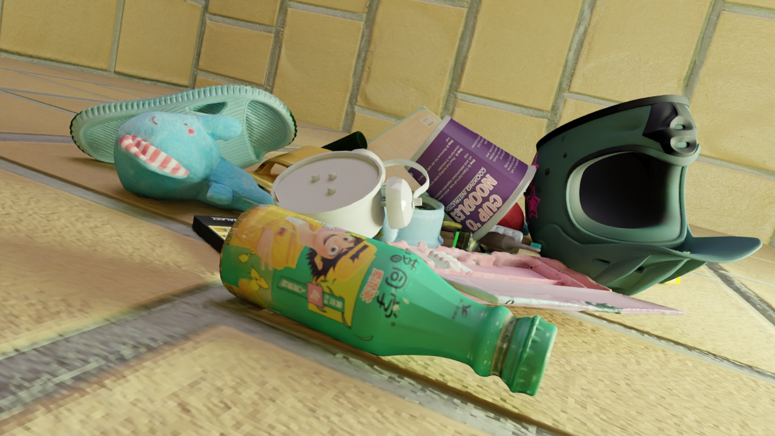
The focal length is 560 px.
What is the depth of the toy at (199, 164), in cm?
59.4
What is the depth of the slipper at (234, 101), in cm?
69.9
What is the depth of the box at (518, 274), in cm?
51.7
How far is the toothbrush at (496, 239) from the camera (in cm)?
70.0
